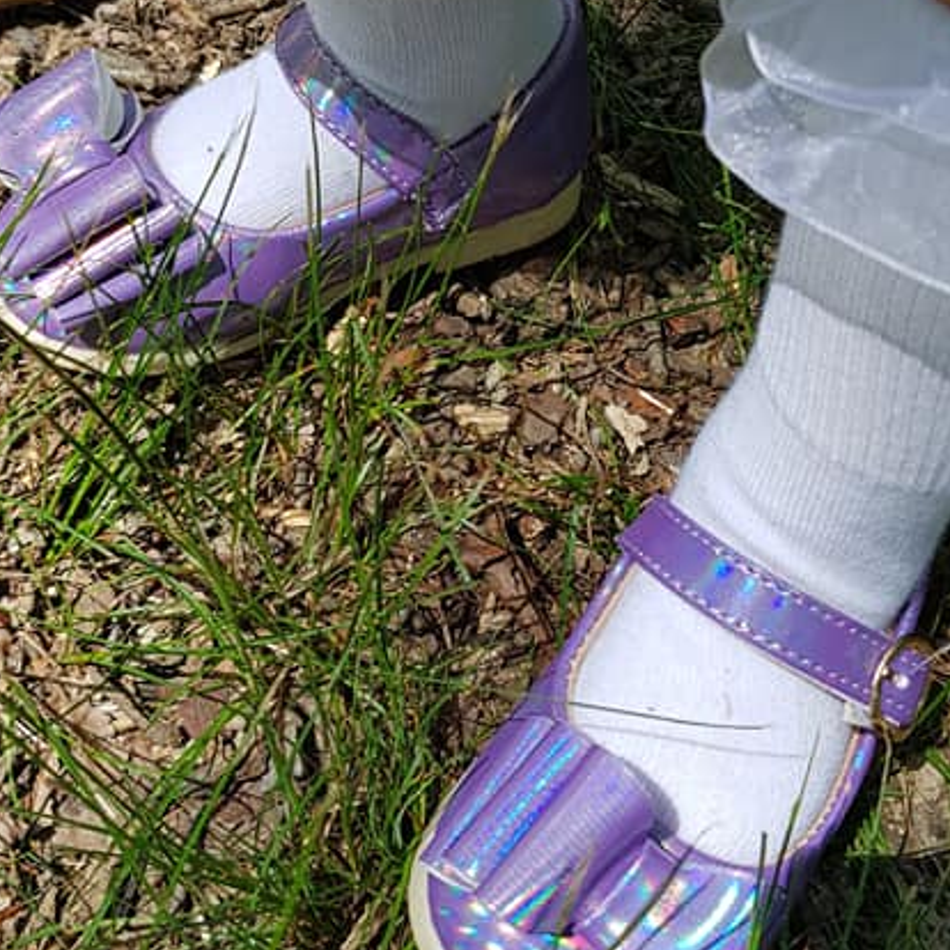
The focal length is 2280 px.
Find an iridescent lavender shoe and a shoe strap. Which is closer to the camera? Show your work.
Iridescent lavender shoe: at (230, 274), depth ≈ 52.2 cm
Shoe strap: at (785, 618), depth ≈ 46.3 cm
Depths: 46.3 < 52.2
Closer to the camera: shoe strap
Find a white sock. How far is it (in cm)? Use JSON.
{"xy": [820, 522], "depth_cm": 44.9}
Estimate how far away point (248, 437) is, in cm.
51.4
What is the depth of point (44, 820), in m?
0.483
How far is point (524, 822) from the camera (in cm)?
45.2
